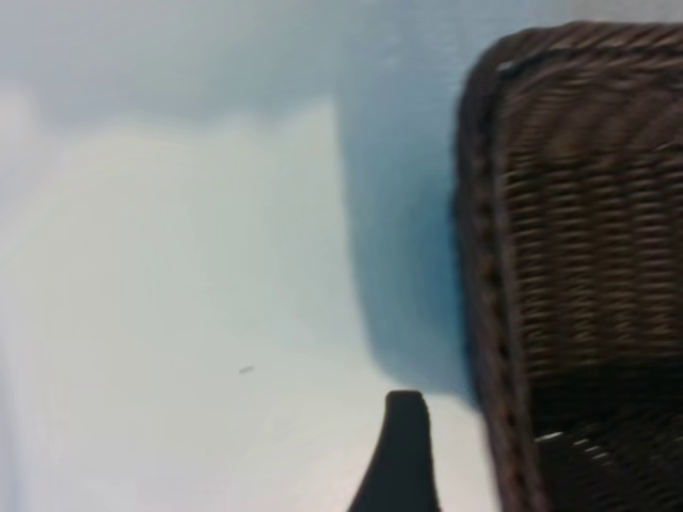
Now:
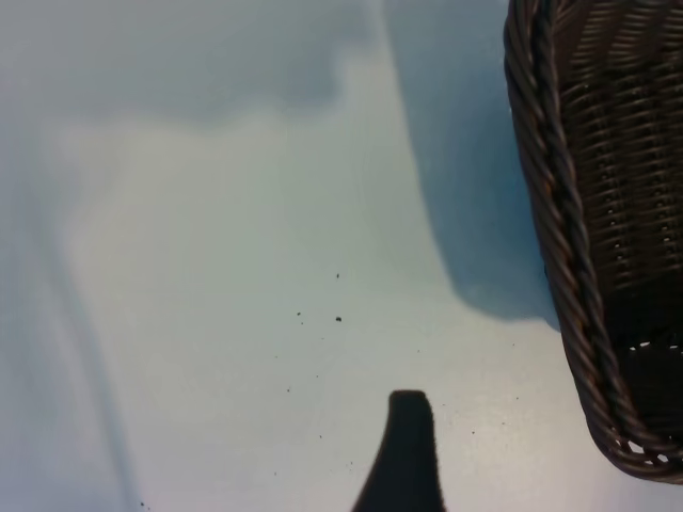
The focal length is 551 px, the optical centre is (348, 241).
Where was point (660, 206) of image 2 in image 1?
[578, 301]
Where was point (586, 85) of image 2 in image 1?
[520, 174]
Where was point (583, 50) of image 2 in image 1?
[523, 140]
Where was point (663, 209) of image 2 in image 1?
[582, 304]
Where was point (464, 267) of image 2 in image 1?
[384, 335]
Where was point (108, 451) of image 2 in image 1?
out of view
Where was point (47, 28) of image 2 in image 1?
out of view
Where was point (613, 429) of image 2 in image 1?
out of view
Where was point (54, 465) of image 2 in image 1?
out of view
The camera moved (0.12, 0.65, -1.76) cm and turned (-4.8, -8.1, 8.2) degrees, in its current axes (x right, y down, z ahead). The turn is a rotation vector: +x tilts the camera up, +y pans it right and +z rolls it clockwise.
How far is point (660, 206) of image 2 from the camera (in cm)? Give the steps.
In image 1: (578, 301)
Lens distortion: small
With the camera's turn undone = (578, 301) rotated by (4.8, 8.1, -8.2) degrees = (678, 216)
Shift in x = 678 - 660 = 18 px
Pixels from centre = 678 - 348 = 330 px
Depth = (focal length × move right - pixels from centre × move ahead) / shift = (551 × 0.12 - 330 × (-1.76)) / 18 = (66.12 - (-580.8)) / 18 = 646.92 / 18 = 35.9 cm
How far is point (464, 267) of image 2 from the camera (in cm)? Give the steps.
In image 1: (384, 335)
Lens distortion: small
With the camera's turn undone = (384, 335) rotated by (4.8, 8.1, -8.2) degrees = (472, 278)
Shift in y = 278 - 267 = 11 px
Pixels from centre = 278 - 241 = 37 px
Depth = (focal length × move down - pixels from centre × move ahead) / shift = (551 × 0.65 - 37 × (-1.76)) / 11 = (358.15 - (-65.12)) / 11 = 423.27 / 11 = 38.5 cm
